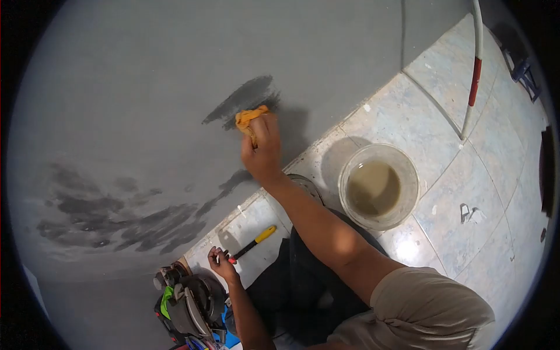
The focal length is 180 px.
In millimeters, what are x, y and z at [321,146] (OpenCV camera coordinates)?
(152, -92, 632)

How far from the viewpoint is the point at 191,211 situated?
1.771 ft

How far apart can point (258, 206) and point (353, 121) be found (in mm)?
493

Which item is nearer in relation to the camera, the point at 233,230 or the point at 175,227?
the point at 175,227

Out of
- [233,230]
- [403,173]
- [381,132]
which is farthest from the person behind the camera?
[233,230]

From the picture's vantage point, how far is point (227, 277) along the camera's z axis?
1.707 ft

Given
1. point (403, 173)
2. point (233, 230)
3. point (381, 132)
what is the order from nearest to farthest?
1. point (403, 173)
2. point (381, 132)
3. point (233, 230)

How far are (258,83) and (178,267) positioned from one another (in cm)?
112.7

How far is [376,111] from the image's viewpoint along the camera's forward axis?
55.8cm

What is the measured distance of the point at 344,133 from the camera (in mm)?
601

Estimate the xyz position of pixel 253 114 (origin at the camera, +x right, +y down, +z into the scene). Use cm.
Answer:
(-5.1, -11.0, 32.4)

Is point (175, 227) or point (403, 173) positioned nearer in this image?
point (403, 173)

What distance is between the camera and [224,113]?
312 millimetres

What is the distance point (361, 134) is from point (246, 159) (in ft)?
1.428

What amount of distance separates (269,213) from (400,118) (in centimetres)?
61.9

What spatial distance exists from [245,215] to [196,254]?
1.451 ft

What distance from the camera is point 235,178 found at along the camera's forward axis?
21.09 inches

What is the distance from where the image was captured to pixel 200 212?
0.589 meters

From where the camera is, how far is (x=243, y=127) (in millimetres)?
328

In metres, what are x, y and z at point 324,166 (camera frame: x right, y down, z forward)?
(0.159, -0.021, 0.624)

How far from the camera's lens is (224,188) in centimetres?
54.7

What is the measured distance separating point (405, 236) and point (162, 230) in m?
0.852
